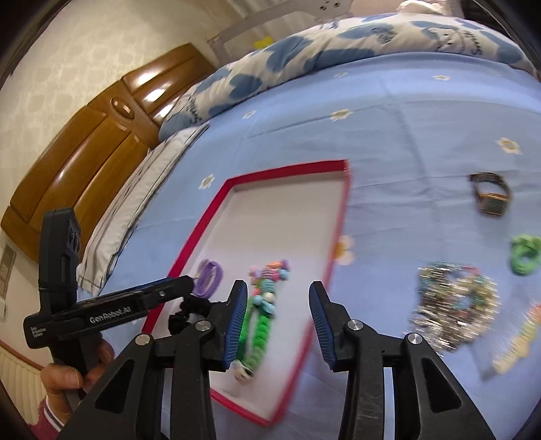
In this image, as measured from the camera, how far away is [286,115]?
467 millimetres

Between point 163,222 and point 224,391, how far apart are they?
0.40 m

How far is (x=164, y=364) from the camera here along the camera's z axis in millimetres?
63

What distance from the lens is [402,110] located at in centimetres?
28.3

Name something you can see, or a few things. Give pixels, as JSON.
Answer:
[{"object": "folded quilt", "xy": [304, 51]}, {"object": "sparkly bracelet", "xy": [453, 305]}, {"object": "green beaded bracelet", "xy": [260, 324]}, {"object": "wooden headboard", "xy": [84, 151]}, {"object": "watch", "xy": [490, 197]}, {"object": "green scrunchie", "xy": [523, 253]}]

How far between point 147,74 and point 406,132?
1.45m

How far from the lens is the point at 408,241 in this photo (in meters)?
0.17

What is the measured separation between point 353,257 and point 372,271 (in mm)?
25

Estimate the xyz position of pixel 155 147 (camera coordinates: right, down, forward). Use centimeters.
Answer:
(-67.0, -47.6, 95.4)

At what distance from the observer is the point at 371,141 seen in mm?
274

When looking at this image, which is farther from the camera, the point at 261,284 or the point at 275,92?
the point at 275,92

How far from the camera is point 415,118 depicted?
25.7 cm

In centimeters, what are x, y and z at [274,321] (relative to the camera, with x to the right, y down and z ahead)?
(0.0, 8.5, 18.8)

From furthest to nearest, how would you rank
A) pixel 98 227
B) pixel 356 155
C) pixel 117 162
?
pixel 117 162
pixel 98 227
pixel 356 155

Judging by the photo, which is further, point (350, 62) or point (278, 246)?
point (350, 62)

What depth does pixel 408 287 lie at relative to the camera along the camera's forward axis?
0.15 metres

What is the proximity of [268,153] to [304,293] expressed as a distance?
0.961 ft

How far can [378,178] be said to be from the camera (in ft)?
0.77
